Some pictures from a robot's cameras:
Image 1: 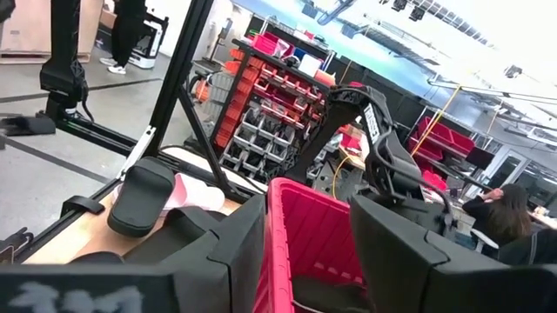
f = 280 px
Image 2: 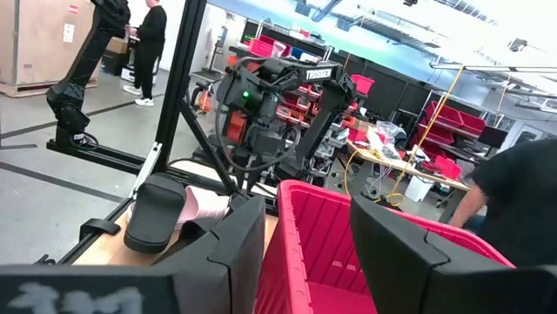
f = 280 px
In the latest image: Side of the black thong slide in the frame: left.
